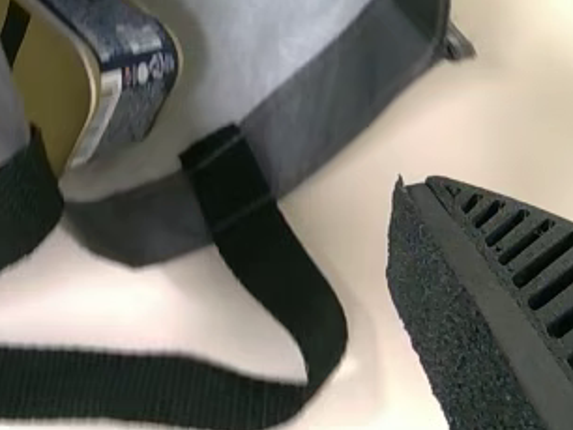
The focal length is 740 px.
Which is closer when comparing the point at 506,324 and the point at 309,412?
the point at 506,324

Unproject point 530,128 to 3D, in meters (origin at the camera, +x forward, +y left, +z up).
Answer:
(0.282, -0.089, 0.033)

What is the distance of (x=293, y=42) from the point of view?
0.247 m

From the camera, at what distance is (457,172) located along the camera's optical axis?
10.80 inches

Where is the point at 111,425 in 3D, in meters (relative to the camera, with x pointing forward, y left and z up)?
(0.237, 0.057, -0.068)

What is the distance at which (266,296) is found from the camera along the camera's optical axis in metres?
0.251

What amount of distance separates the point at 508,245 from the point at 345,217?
0.166m

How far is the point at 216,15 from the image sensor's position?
0.870ft

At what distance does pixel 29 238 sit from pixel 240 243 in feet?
0.272

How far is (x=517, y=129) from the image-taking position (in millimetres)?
281

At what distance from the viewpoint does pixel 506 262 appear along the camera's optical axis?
99 mm

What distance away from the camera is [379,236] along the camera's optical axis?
264 mm

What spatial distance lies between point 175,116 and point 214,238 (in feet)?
0.160

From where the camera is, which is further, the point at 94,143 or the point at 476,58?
the point at 476,58

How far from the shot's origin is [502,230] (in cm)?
10.4

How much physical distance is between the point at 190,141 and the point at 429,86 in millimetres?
94

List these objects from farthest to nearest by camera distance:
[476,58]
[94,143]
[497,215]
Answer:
[476,58] → [94,143] → [497,215]

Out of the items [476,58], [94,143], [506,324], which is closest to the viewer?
[506,324]

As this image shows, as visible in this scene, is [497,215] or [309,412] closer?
[497,215]

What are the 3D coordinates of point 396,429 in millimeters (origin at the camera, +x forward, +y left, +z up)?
(245, -34, -68)

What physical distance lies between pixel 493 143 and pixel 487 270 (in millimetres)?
195

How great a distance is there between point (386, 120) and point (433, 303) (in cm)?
18.4

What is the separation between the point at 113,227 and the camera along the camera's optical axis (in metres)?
0.253
